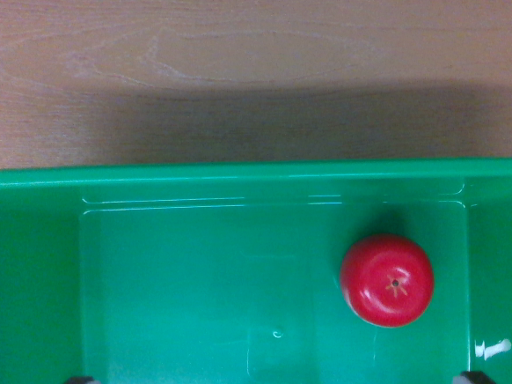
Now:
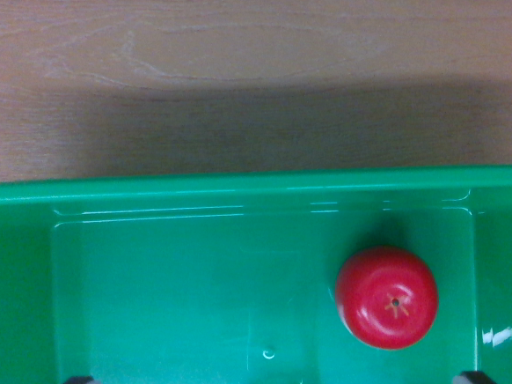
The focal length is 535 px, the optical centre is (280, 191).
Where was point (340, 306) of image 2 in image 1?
[345, 290]
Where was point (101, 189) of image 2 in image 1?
[135, 174]
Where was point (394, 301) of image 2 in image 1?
[394, 282]
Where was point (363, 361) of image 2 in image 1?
[365, 342]
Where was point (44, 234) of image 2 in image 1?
[73, 221]
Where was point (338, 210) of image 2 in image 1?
[341, 202]
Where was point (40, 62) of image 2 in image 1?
[71, 63]
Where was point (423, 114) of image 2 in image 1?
[421, 116]
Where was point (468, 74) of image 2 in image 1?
[462, 79]
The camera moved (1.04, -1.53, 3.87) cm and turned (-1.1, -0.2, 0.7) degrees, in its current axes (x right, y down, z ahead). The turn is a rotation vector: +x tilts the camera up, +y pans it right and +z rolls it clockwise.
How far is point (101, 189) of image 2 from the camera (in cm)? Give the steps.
Match in image 1: (135, 174)
Lens distortion: small
With the camera's turn undone = (135, 174) rotated by (1.1, 0.2, -0.7) degrees = (137, 165)
Parallax in x = 137 - 101 = 36 px
Pixels from centre = 137 - 280 = -143 px
Depth = (focal length * move right - pixels from centre * move ahead) / parallax = (535 * 1.04 - (-143) * 3.87) / 36 = (556.4 - (-553.41)) / 36 = 1109.81 / 36 = 30.8 cm
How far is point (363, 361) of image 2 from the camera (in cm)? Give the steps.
Match in image 1: (365, 342)
Lens distortion: small
With the camera's turn undone = (365, 342) rotated by (1.1, 0.2, -0.7) degrees = (368, 330)
Parallax in y = 330 - 361 = -31 px
Pixels from centre = 330 - 191 = 139 px
Depth = (focal length * move down - pixels from centre * move ahead) / parallax = (535 * (-1.53) - 139 * 3.87) / (-31) = (-818.55 - 537.93) / (-31) = -1356.48 / (-31) = 43.8 cm
